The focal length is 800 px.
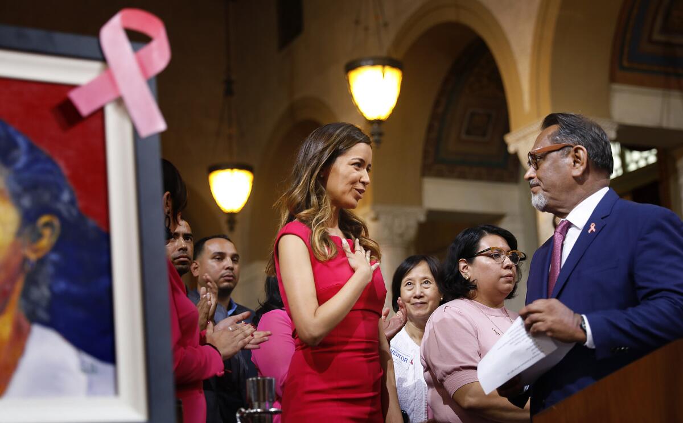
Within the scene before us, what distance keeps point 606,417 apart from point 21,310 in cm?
138

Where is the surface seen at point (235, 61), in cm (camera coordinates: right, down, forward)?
(-198, -282, 1494)

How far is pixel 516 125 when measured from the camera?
7582mm

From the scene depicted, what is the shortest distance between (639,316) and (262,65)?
40.0 ft

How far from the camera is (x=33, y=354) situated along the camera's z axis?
1280mm

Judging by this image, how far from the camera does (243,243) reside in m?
13.9

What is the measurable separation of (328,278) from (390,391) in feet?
1.63

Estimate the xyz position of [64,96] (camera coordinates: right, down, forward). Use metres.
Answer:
(-0.48, -0.20, 1.39)

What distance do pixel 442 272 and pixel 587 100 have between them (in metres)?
4.22

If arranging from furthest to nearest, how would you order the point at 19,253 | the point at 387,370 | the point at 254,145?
the point at 254,145 → the point at 387,370 → the point at 19,253

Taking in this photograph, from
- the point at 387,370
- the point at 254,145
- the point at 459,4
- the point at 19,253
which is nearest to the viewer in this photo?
the point at 19,253

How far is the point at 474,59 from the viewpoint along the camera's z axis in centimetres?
993

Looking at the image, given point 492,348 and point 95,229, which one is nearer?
point 95,229

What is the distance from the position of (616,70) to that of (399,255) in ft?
11.3

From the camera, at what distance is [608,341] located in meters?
2.21

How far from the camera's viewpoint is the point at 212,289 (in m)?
4.95

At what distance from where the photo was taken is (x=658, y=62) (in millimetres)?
8000

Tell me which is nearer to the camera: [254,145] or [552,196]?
[552,196]

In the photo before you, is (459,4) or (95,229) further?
(459,4)

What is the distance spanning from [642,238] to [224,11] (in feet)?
44.8

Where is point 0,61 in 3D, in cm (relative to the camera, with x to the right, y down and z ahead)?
(-58, -26, 136)

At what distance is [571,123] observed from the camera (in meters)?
2.72

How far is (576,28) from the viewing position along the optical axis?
24.6ft
